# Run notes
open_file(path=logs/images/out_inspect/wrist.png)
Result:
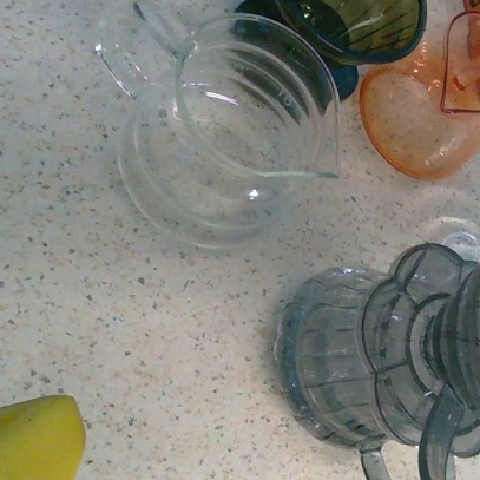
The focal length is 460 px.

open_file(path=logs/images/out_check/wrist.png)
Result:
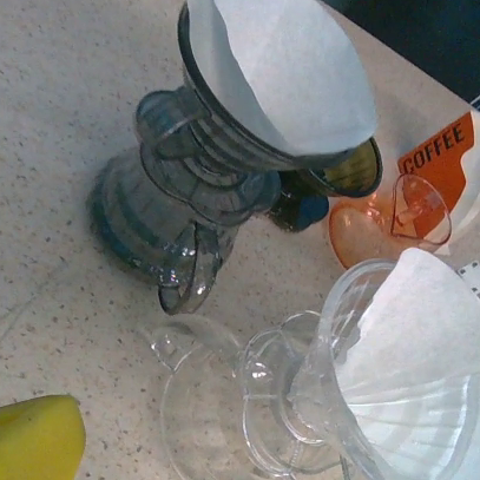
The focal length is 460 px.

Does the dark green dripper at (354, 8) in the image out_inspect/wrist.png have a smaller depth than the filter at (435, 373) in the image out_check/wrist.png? no
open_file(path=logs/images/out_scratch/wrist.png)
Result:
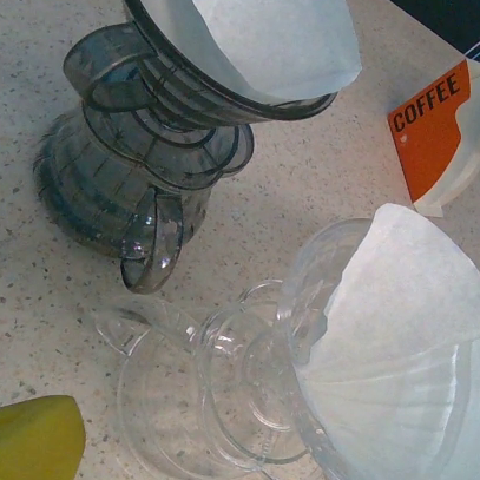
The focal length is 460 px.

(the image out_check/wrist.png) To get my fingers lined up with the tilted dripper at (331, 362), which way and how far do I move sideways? right by 0.3 in
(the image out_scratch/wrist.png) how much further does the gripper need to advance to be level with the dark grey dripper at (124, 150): 5.6 in
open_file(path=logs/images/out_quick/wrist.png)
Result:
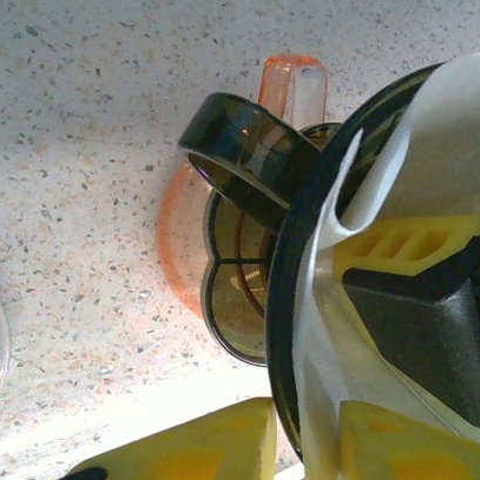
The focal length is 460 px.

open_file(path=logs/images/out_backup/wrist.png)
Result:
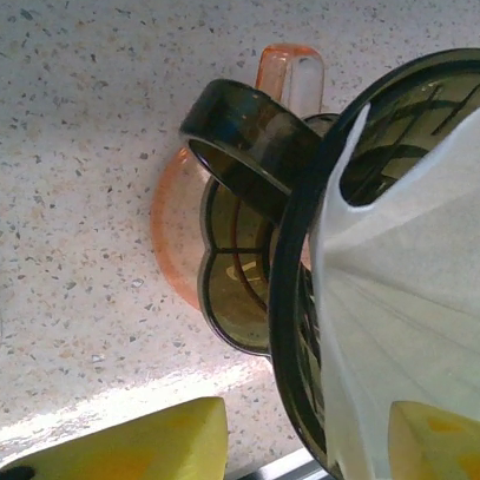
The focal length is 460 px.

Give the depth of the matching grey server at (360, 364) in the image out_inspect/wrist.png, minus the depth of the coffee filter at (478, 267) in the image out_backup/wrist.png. 3.1 in
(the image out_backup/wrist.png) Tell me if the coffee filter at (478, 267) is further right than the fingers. yes
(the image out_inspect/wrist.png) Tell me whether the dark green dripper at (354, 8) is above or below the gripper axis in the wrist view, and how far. up by 3.2 in
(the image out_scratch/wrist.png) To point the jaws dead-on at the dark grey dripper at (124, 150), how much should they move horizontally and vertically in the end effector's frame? left by 3.4 in, up by 0.8 in
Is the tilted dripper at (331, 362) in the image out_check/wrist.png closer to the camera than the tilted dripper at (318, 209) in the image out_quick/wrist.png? no
